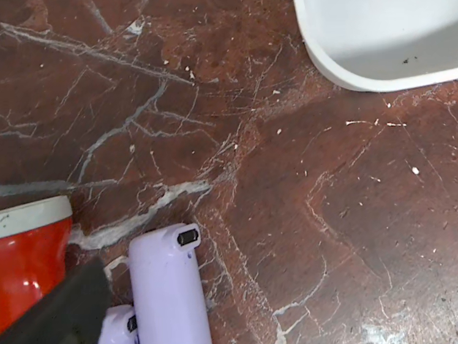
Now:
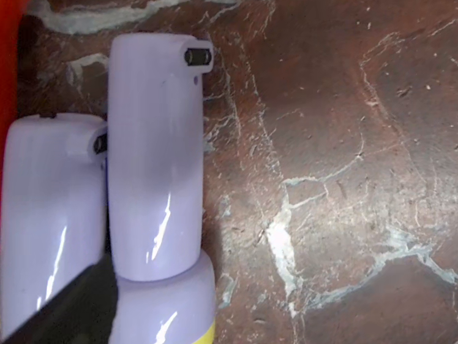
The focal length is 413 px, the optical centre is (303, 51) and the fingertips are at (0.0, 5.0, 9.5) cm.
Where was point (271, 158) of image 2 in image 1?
[260, 297]
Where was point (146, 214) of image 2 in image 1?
out of view
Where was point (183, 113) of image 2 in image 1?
[185, 284]
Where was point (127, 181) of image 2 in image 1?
out of view
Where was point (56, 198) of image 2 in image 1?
out of view
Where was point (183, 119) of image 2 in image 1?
[186, 288]
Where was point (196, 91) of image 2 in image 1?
[191, 263]
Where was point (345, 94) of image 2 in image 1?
[302, 228]
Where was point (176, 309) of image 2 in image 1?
out of view
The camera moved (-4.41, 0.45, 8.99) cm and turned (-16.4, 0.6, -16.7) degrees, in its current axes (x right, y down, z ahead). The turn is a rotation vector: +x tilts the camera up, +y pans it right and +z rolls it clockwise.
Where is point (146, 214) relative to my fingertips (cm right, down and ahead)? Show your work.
Match in image 1: out of view, so can't triangulate
Estimated depth ≈ 15.5 cm
Right of the camera ≈ -5.9 cm
Down from the camera ≈ 5.7 cm
Offset = (right, down, depth) − fingertips = (-5.9, 5.7, 15.5) − (0.0, 5.0, 9.5) = (-5.9, 0.7, 6.0) cm
Would the fingertips close on that exact spot? no
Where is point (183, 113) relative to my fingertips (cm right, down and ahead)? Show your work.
Match in image 1: (185, 284)
Lens distortion: small, but non-square pixels can throw off triangulation
Estimated depth ≈ 16.0 cm
Right of the camera = (x − centre x) × depth ÷ focal length = (183 − 303) × 16.0 ÷ 413 = -4.6 cm
Down from the camera = (y − centre y) × depth ÷ focal length = (113 − 51) × 16.0 ÷ 413 = 2.4 cm
Offset = (right, down, depth) − fingertips = (-4.6, 2.4, 16.0) − (0.0, 5.0, 9.5) = (-4.6, -2.6, 6.5) cm
Would the fingertips close on that exact spot? no
